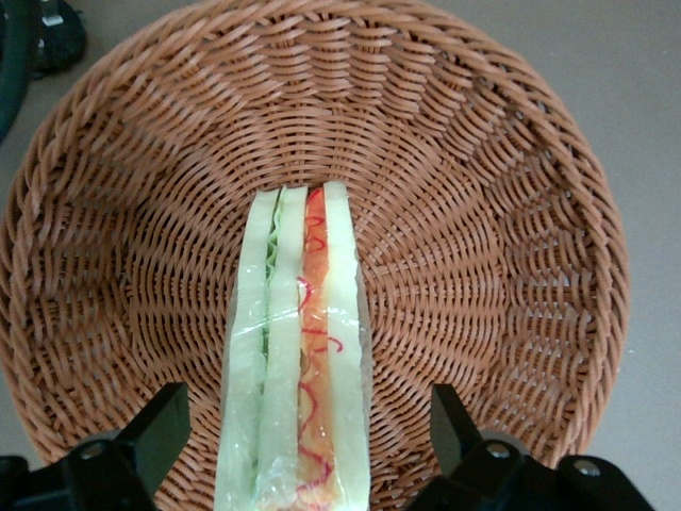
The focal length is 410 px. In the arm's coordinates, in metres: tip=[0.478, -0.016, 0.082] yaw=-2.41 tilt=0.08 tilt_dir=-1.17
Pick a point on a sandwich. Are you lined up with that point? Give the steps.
Sandwich: pixel (299, 341)
Where the gripper would land: (312, 393)
Error right in the image ≈ -0.004 m
Error up in the image ≈ 0.022 m
Image right, in the arm's axes = (cos(yaw), sin(yaw)) = (cos(-2.41), sin(-2.41)) = (-0.744, -0.668)
Image up, in the arm's axes = (-sin(yaw), cos(yaw)) = (0.668, -0.744)
Move = error right × image right + error up × image up = -0.004 × (-0.744, -0.668) + 0.022 × (0.668, -0.744) = (0.018, -0.014) m
Goal = tip + move = (0.478, -0.016) + (0.018, -0.014) = (0.496, -0.030) m
Distance to move = √(0.018² + (-0.014)²) = 0.023 m
Lined up (within 0.02 m)? 0.023 ≥ 0.02, so no
